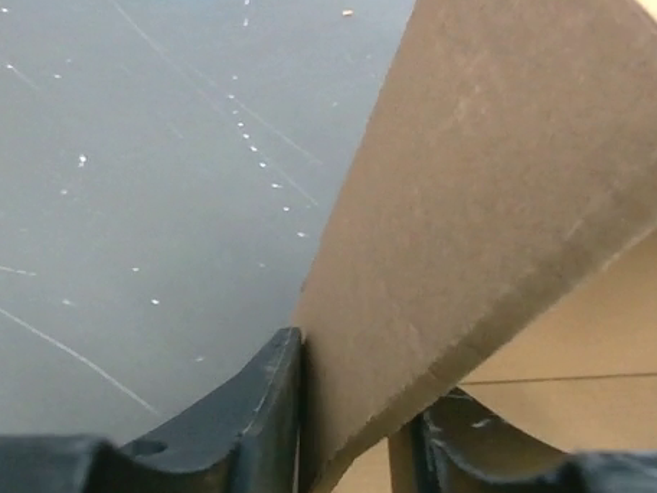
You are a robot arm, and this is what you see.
Of the two, pixel 371,405 and pixel 146,485, which one is farther back?
=> pixel 371,405
Of the two, pixel 301,88 and pixel 90,146, which one is farther back?
=> pixel 301,88
Of the two, pixel 252,286 and pixel 300,457, which one is farther back?
=> pixel 252,286
Find the distance between pixel 522,126 and the camera.
=> 2.6 inches
what is distance between pixel 301,88 and pixel 371,405
=> 10.0 inches
Checking: how far is pixel 252,286 from pixel 90,146?
=> 3.9 inches
Distance of pixel 522,126 relative to pixel 146,485?
=> 2.1 inches
